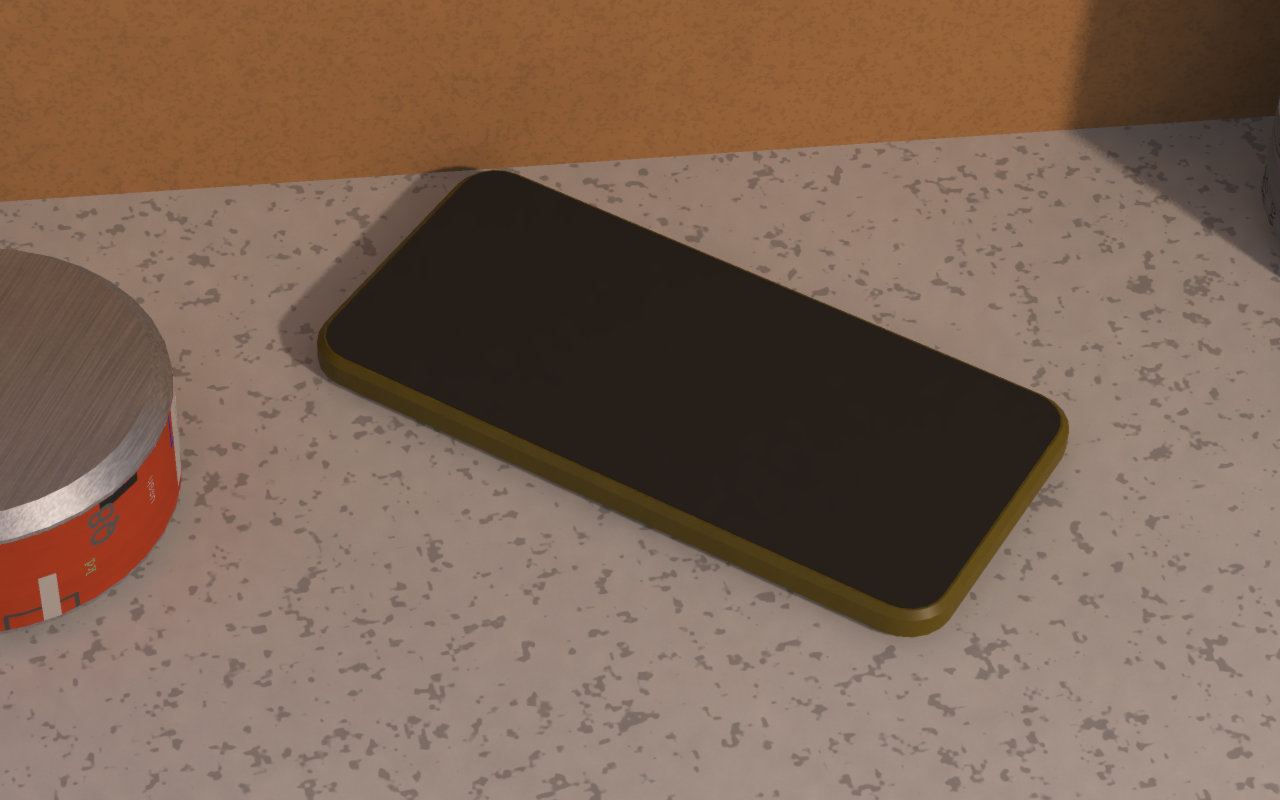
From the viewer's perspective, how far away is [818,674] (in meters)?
0.664

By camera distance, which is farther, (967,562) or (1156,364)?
(1156,364)

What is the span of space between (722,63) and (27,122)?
157 mm

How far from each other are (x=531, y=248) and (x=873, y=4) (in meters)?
0.096

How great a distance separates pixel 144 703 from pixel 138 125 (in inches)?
6.00

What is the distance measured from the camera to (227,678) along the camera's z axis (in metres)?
0.659

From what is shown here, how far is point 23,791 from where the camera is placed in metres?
0.638

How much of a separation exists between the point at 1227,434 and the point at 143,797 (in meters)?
0.245

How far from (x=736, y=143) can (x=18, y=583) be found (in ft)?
0.696

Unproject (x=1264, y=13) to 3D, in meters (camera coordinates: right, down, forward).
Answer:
(0.144, -0.089, 0.766)

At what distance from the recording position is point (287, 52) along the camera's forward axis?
28.95 inches

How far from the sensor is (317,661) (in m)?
0.663

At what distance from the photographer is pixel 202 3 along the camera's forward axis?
72.3 centimetres

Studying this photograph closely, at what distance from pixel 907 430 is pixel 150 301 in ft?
0.559

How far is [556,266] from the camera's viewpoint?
2.407 feet

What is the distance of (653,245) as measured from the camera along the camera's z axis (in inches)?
29.11

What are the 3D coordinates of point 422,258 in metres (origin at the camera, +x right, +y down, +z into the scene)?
(-0.048, -0.031, 0.734)

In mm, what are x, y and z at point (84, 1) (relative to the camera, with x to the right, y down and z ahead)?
(-120, -86, 718)

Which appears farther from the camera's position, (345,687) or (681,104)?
(681,104)

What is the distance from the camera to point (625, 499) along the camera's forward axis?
68.8 centimetres
